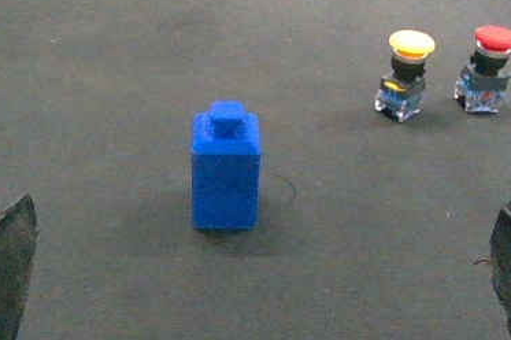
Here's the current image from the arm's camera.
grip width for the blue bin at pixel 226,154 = 4.4 centimetres
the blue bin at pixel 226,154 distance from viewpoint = 35.9 centimetres
